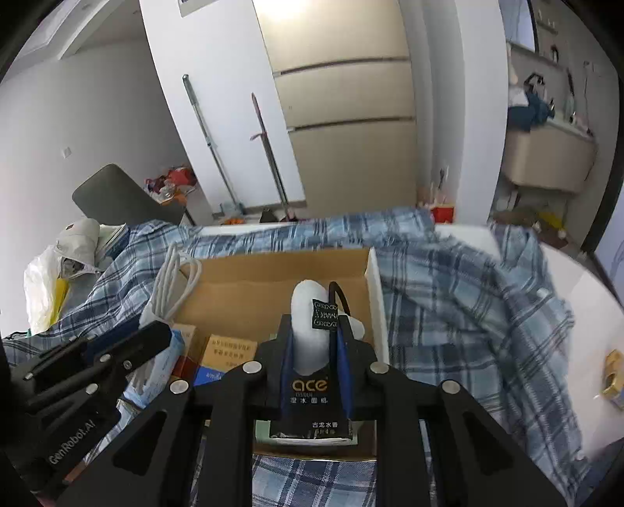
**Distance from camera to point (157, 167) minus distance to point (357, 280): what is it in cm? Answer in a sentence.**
Along the viewing axis, point (157, 167) lies beyond point (357, 280) by 222.7 cm.

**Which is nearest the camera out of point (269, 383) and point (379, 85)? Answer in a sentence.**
Of point (269, 383) and point (379, 85), the one in front from the camera's view is point (269, 383).

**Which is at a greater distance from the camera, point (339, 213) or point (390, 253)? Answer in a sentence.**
Between point (390, 253) and point (339, 213), the one that lies farther from the camera is point (339, 213).

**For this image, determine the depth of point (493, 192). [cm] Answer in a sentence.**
From the viewpoint of this photo, point (493, 192) is 95.9 cm away.

